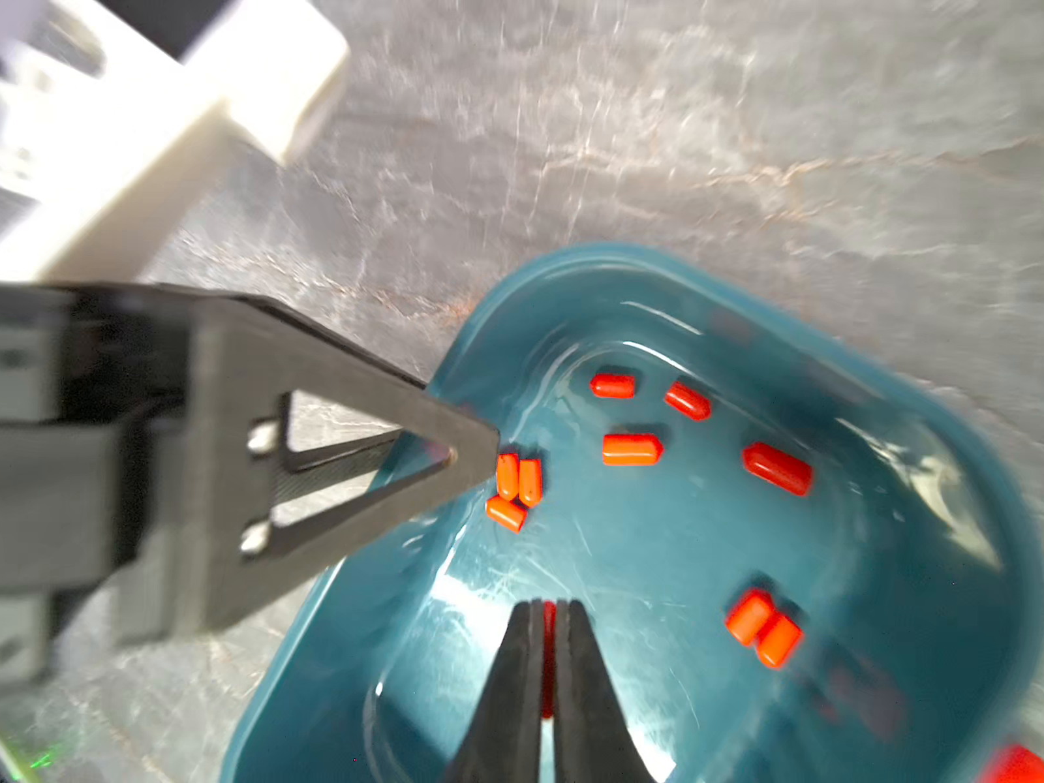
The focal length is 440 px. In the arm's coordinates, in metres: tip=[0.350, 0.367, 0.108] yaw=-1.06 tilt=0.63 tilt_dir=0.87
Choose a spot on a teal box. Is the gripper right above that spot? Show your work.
Teal box: pixel (659, 542)
Where the gripper would land: (597, 541)
Offset right in the image ≈ 0.025 m
Offset up in the image ≈ 0.002 m
Image right, in the arm's axes = (cos(yaw), sin(yaw)) = (cos(-1.06), sin(-1.06)) = (0.489, -0.872)
Image up, in the arm's axes = (-sin(yaw), cos(yaw)) = (0.872, 0.489)
Move = offset right * image right + offset up * image up = 0.025 * (0.489, -0.872) + 0.002 * (0.872, 0.489) = (0.014, -0.021) m
Goal = tip + move = (0.350, 0.367) + (0.014, -0.021) = (0.364, 0.346) m
Length of the move = sqrt(0.014^2 + (-0.021)^2) = 0.025 m
Lined up (within 0.02 m)? 0.025 >= 0.02, so no
